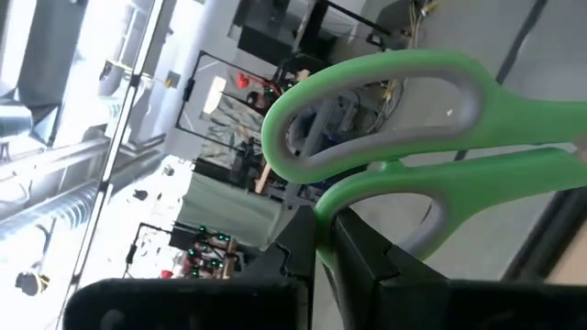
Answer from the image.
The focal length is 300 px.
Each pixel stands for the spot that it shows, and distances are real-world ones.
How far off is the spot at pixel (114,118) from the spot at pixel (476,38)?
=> Roughly 365.4 centimetres
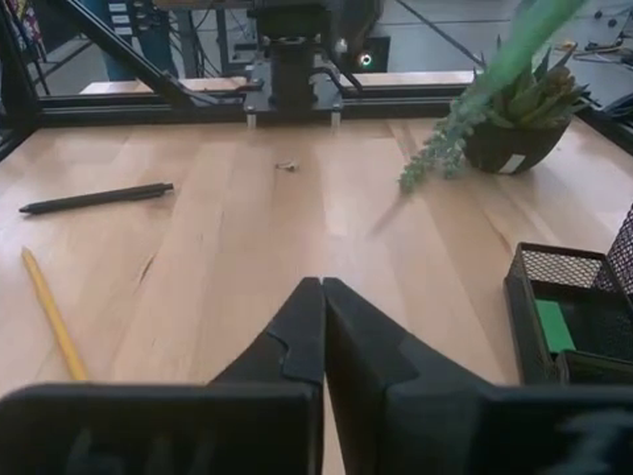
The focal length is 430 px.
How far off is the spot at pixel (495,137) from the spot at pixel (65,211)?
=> Roughly 41.0 centimetres
